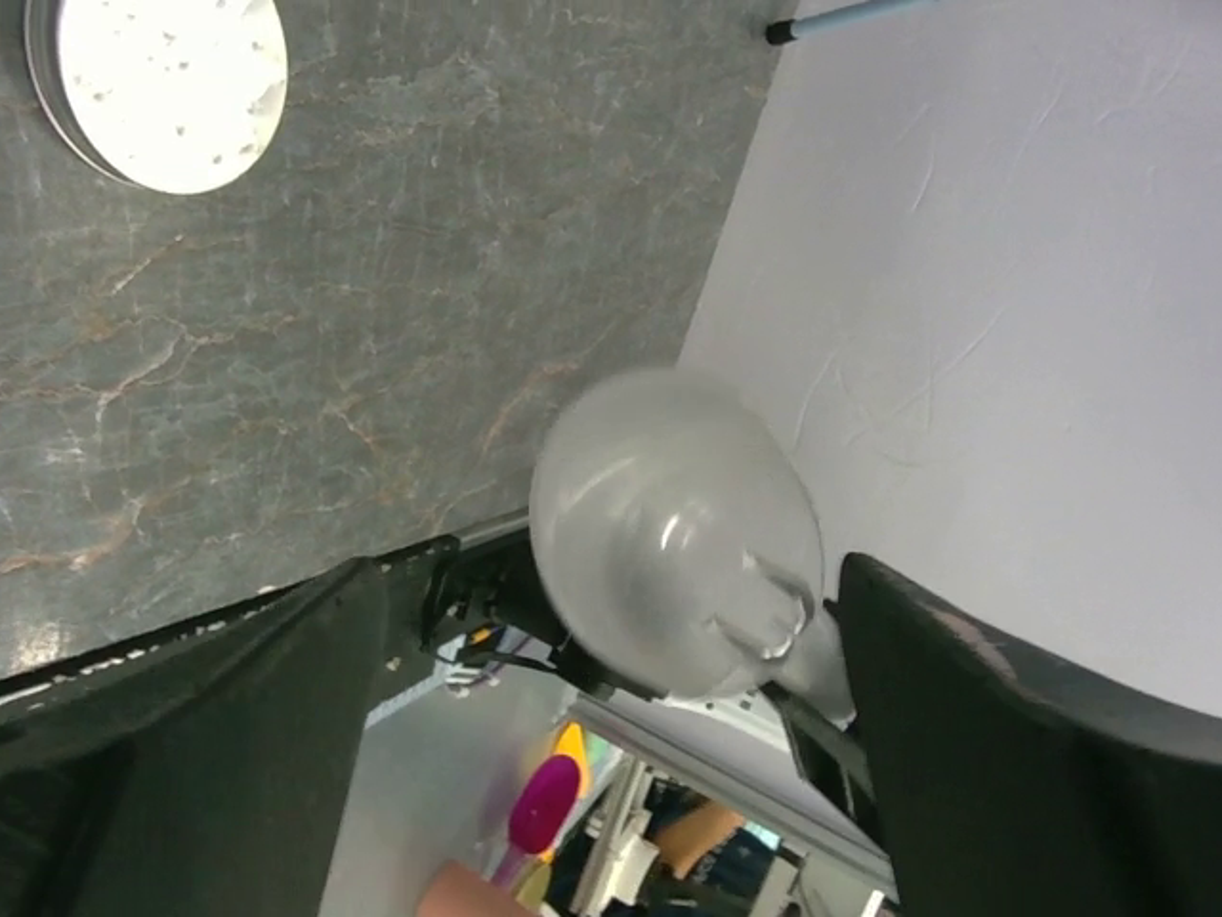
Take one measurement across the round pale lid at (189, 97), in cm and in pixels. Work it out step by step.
Real size ≈ 8.0 cm
Endpoints: (37, 97), (285, 97)
Size in pixels = 285 − 37 = 248 px
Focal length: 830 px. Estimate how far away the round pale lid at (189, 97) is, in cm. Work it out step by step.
Distance = focal length × real size / size in pixels = 830 × 8.0 / 248 = 26.8 cm
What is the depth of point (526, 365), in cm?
56.3
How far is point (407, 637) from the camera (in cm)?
55.0
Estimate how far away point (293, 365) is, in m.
0.369
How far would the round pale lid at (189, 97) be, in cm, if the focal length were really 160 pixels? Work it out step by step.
Distance = focal length × real size / size in pixels = 160 × 8.0 / 248 = 5.2 cm
